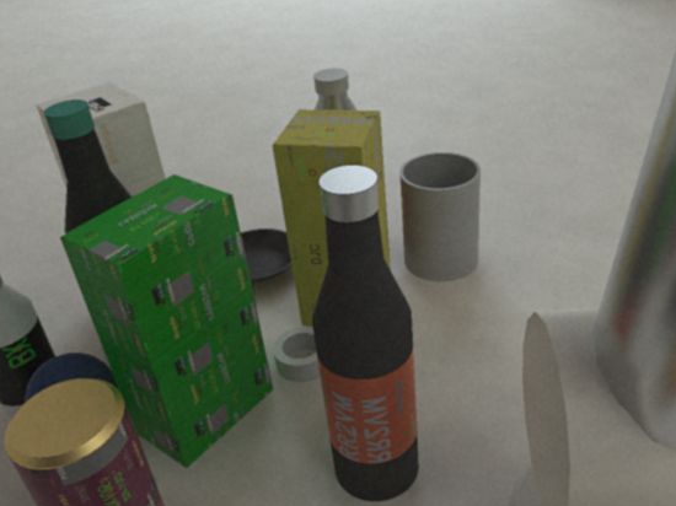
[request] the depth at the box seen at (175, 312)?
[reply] 17.7 in.
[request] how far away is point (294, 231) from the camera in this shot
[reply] 22.3 in.
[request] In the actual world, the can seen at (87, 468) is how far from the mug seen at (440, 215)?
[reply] 14.3 in.
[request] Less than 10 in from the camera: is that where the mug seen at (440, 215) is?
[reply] No.
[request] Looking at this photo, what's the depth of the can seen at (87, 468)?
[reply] 14.8 in.
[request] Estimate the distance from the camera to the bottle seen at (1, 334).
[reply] 20.4 in.
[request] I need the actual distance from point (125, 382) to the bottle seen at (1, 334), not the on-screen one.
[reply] 4.2 in.
